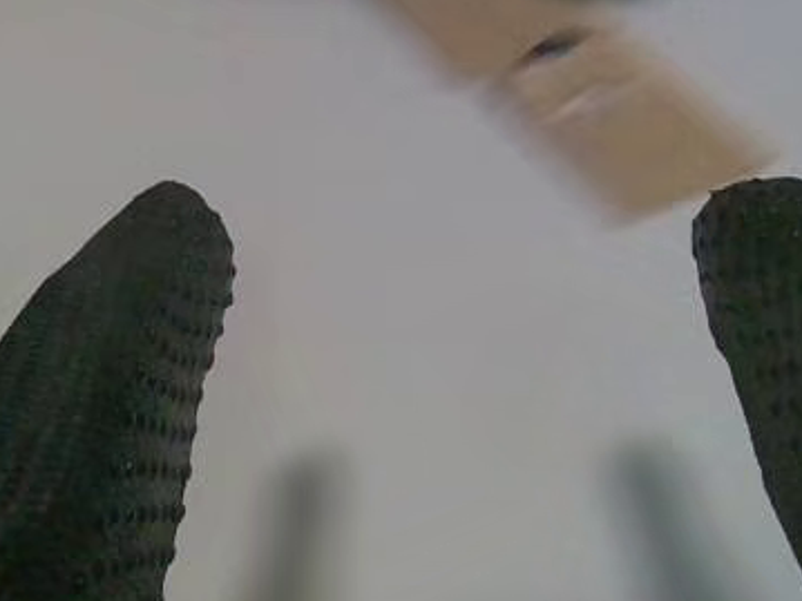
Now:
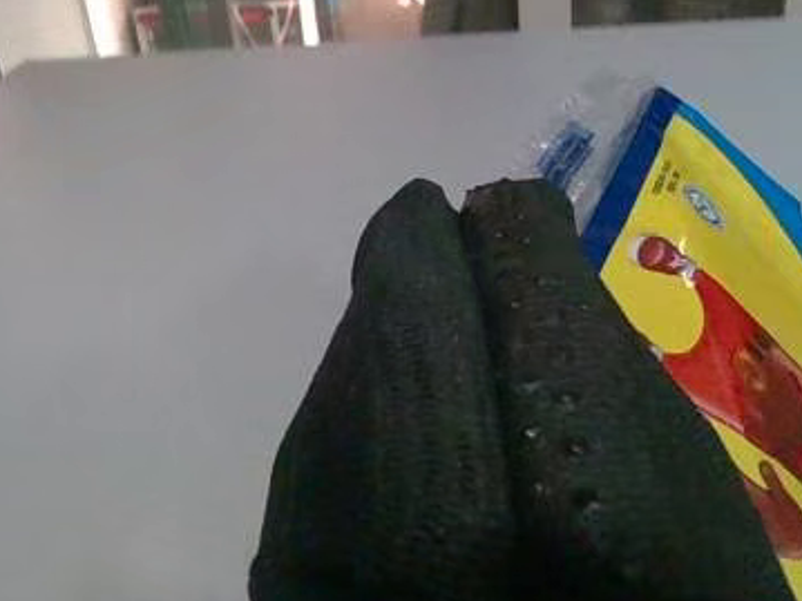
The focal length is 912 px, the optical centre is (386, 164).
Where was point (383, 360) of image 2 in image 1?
on the gripper
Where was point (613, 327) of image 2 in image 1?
on the gripper
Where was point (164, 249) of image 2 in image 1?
out of view
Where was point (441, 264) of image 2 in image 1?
on the gripper
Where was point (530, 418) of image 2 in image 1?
on the gripper
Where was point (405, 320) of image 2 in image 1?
on the gripper
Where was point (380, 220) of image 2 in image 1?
on the gripper
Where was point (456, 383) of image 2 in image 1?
on the gripper
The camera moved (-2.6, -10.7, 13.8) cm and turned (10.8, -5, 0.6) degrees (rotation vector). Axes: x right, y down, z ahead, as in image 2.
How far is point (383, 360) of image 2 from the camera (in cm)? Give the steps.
Same point in image 1: it moves with the camera, so can't triangulate
Depth by eye ≈ 6.5 cm
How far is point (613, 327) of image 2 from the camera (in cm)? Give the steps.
Same point in image 1: it moves with the camera, so can't triangulate
Depth by eye ≈ 6.9 cm
